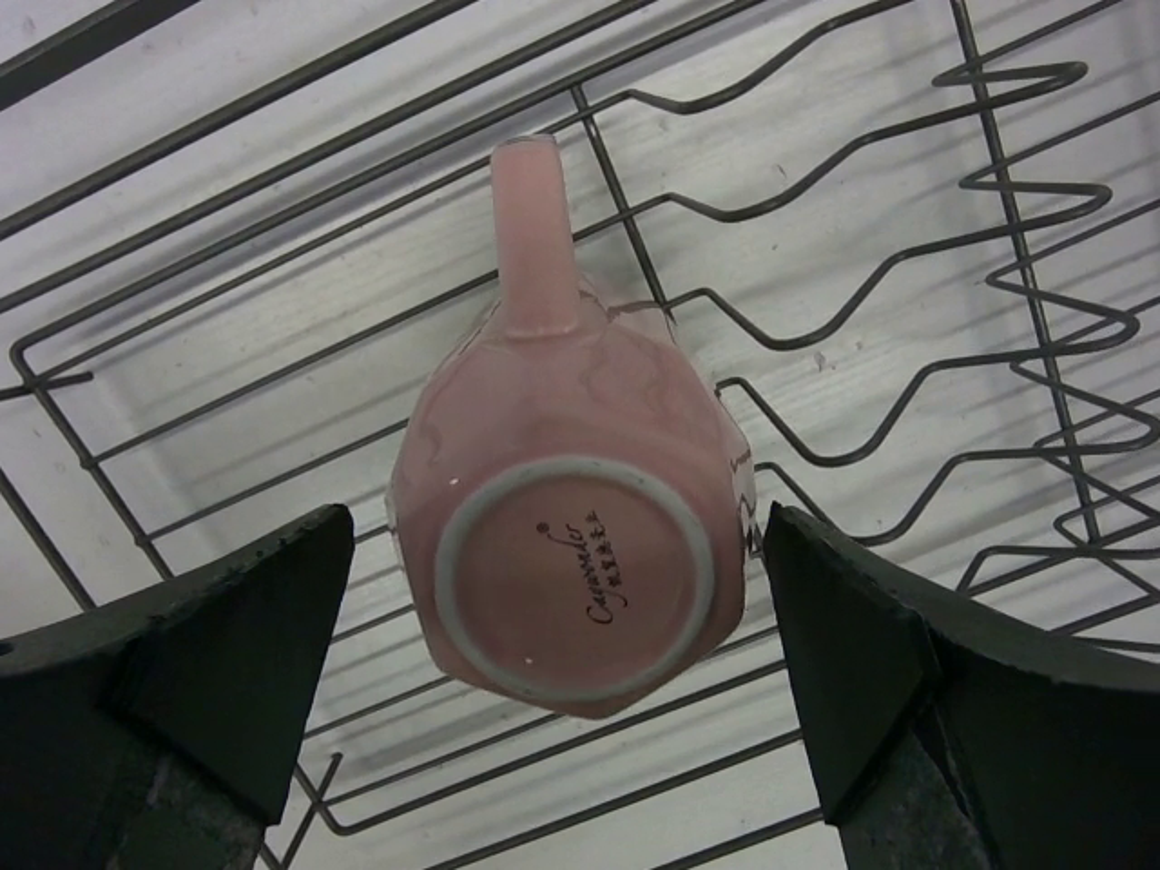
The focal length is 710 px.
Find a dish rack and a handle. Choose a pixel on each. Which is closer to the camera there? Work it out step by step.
Dish rack: at (928, 316), depth: about 24.8 cm
Handle: at (530, 200), depth: about 14.8 cm
Comparison: 14.8 < 24.8
Answer: handle
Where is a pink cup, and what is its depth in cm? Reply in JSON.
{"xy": [573, 475], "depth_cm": 11.7}
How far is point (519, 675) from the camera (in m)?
0.127
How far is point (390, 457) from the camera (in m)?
0.256
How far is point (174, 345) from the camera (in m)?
0.243
